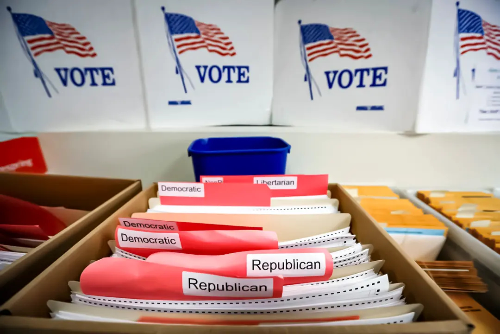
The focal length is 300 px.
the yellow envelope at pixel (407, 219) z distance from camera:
60.0 centimetres
